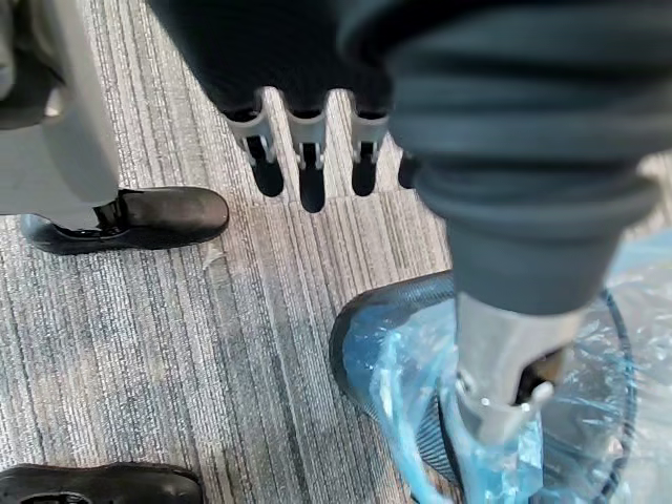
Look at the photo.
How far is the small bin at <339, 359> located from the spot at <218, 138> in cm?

~31.2 centimetres

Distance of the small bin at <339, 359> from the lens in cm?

38.3 centimetres or so.

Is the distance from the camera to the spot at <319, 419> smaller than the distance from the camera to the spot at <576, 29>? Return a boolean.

false

